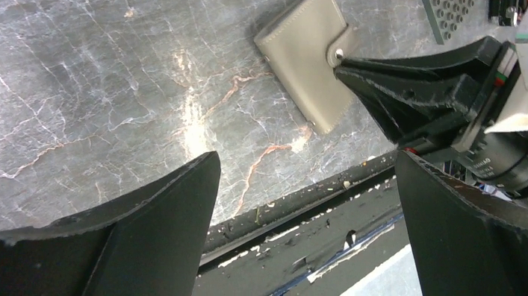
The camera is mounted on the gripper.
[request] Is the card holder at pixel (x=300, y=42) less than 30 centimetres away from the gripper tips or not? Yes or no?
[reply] yes
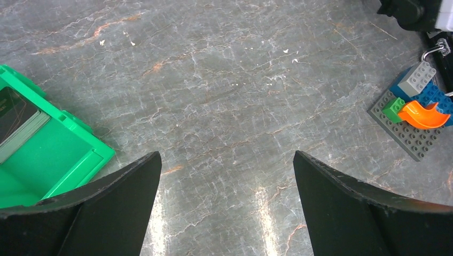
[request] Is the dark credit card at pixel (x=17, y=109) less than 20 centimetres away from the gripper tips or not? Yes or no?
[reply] no
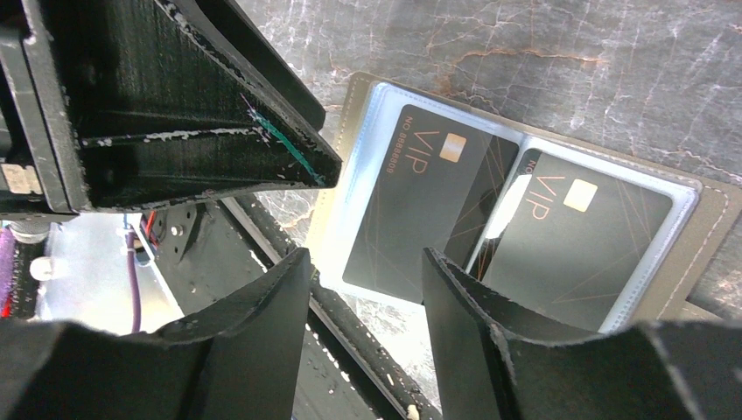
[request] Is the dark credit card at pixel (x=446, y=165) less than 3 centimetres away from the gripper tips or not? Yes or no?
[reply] no
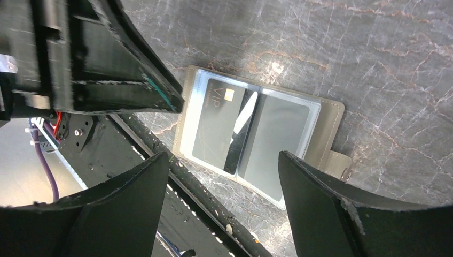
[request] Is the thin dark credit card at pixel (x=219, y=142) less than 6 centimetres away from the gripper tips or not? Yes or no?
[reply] no
